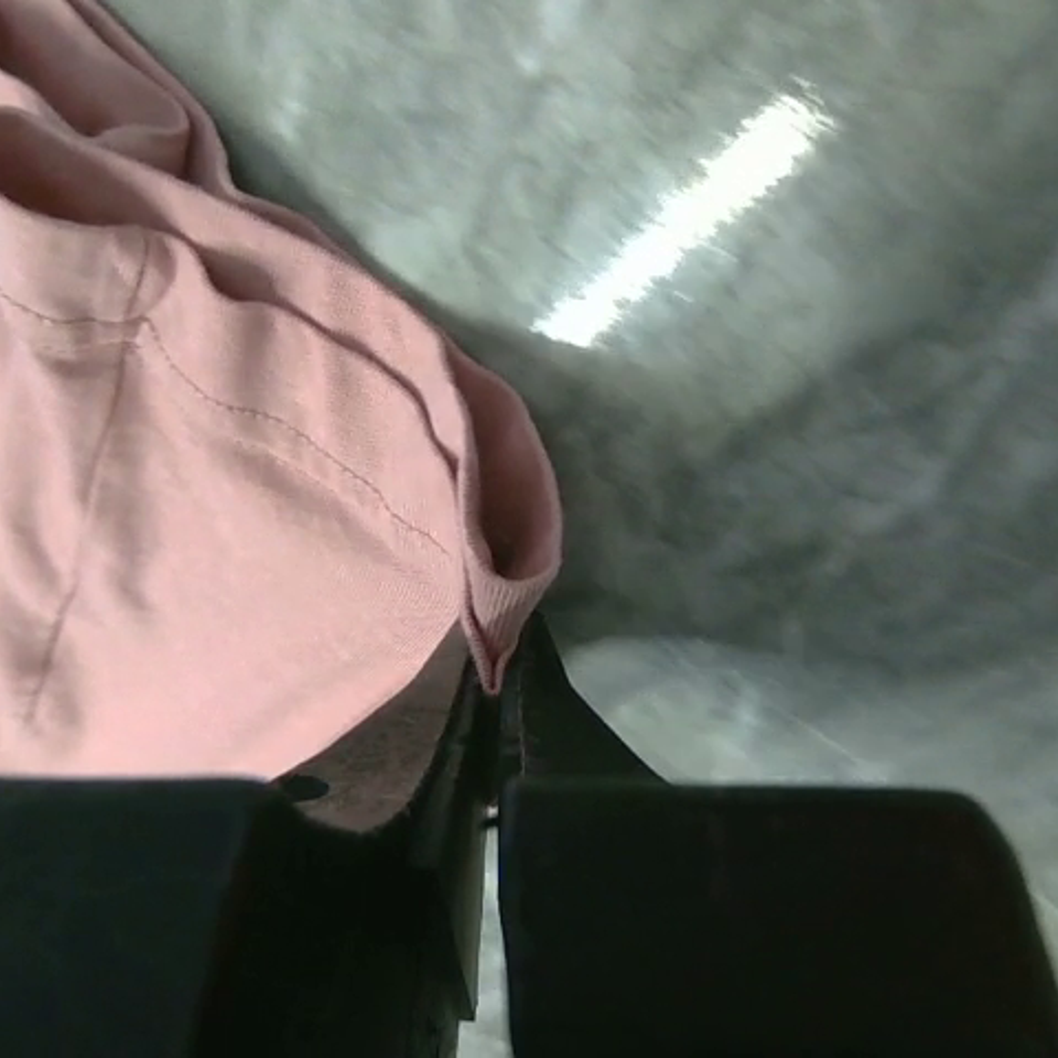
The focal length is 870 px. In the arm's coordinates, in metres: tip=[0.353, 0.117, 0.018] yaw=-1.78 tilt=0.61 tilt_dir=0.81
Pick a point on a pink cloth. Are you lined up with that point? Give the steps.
Pink cloth: at (179, 494)
Where the gripper would land if it went straight down: (524, 610)
Offset right in the image ≈ -0.073 m
Offset up in the image ≈ 0.008 m
Image right, in the arm's axes = (cos(yaw), sin(yaw)) = (cos(-1.78), sin(-1.78)) = (-0.208, -0.978)
Image up, in the arm's axes = (-sin(yaw), cos(yaw)) = (0.978, -0.208)
Move = offset right * image right + offset up * image up = -0.073 * (-0.208, -0.978) + 0.008 * (0.978, -0.208) = (0.023, 0.070) m
Goal = tip + move = (0.353, 0.117) + (0.023, 0.070) = (0.376, 0.187) m
Distance to move = sqrt(0.023^2 + 0.070^2) = 0.074 m
Lined up (within 0.02 m)? 0.074 >= 0.02, so no
